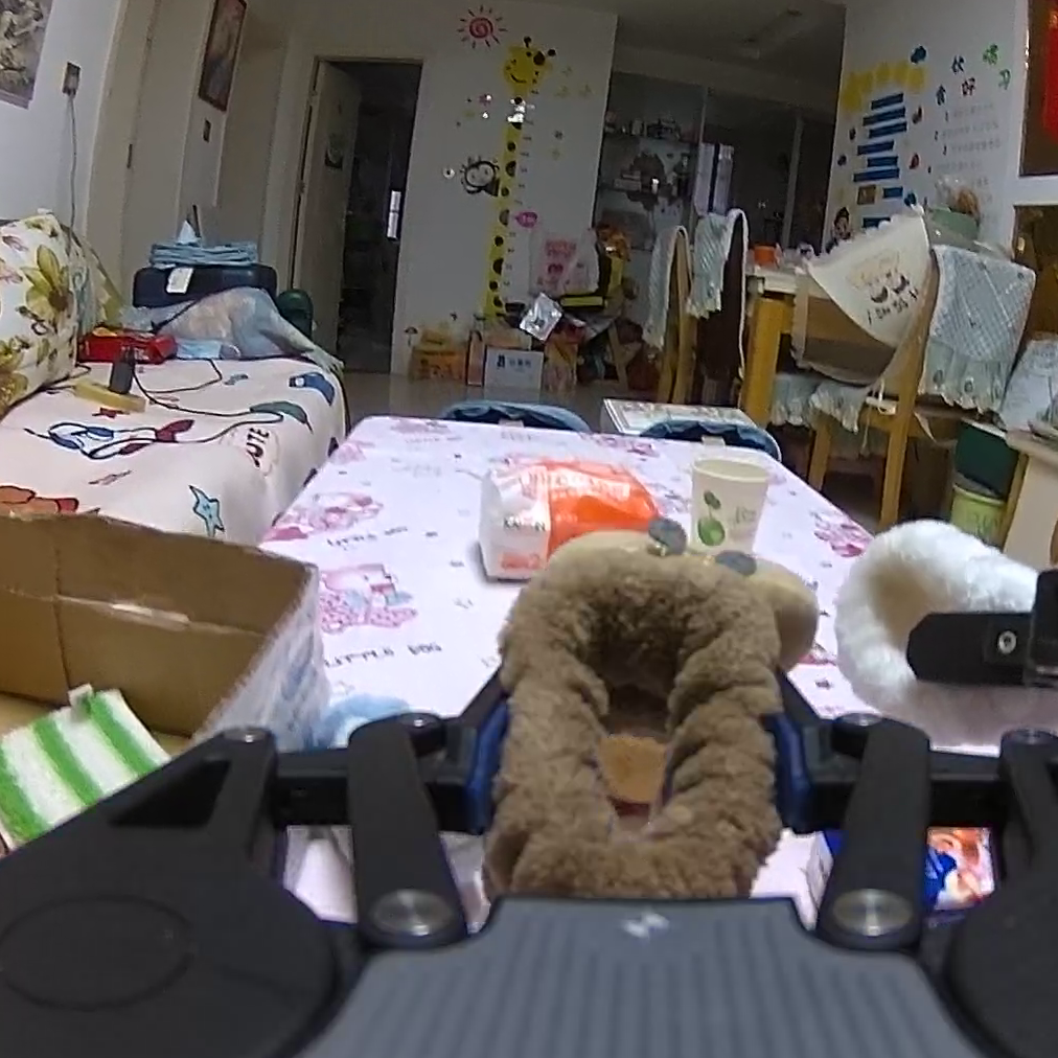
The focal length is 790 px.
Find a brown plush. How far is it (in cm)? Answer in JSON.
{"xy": [616, 643], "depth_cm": 12.3}
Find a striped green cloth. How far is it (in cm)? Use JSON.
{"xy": [75, 756], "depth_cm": 22.2}
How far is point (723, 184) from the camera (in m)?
4.349
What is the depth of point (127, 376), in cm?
112.4
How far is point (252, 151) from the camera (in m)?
3.105
